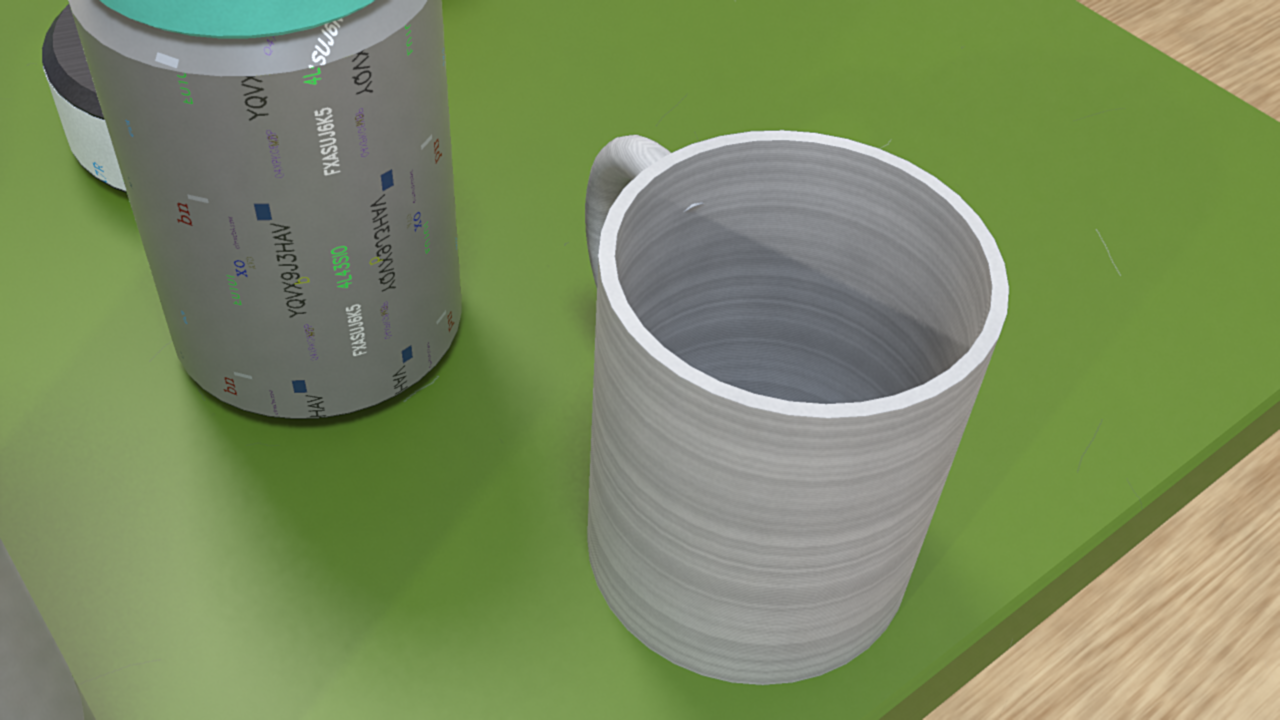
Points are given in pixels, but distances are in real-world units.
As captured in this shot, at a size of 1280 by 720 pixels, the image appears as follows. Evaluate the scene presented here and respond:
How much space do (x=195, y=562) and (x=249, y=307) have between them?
6.1 centimetres

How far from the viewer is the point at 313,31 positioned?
0.259 metres

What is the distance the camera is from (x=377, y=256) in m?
0.302

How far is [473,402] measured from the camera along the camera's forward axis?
34.5 cm

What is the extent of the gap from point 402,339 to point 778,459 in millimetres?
124

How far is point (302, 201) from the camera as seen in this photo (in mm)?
281

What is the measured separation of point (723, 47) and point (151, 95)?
23.5 centimetres

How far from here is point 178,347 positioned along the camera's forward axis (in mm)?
334

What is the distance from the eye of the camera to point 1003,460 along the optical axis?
342 millimetres

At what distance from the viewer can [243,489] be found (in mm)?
323

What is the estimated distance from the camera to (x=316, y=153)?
273mm

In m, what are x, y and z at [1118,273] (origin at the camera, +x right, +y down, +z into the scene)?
(0.139, -0.025, 0.390)

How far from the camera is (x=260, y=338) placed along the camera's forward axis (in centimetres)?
31.0

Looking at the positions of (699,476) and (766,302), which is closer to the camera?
(699,476)

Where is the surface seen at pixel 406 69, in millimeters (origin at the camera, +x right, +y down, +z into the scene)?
(-48, -60, 277)

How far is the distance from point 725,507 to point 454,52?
0.810ft

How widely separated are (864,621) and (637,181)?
0.106 metres

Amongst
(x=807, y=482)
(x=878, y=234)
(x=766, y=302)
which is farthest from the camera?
(x=766, y=302)

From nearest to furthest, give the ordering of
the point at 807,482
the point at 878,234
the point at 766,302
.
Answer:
the point at 807,482
the point at 878,234
the point at 766,302

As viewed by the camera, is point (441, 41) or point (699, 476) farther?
point (441, 41)

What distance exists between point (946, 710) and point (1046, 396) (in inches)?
36.01

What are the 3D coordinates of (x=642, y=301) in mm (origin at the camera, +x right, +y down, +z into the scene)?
(1, -13, 291)

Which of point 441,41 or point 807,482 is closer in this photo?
point 807,482
